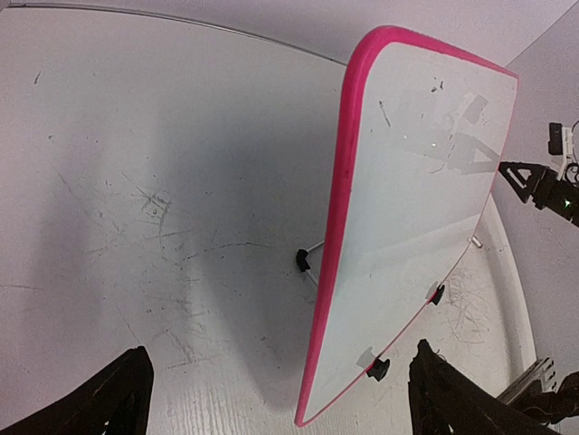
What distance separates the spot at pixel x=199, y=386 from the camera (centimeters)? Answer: about 24.2 cm
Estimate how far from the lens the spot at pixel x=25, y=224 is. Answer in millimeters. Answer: about 228 mm
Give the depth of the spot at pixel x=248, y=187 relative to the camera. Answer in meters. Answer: about 0.360 m
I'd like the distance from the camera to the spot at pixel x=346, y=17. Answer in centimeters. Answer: about 53.0 cm
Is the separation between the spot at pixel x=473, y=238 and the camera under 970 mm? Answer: yep
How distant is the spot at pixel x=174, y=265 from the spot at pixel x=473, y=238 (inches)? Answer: about 21.6 in
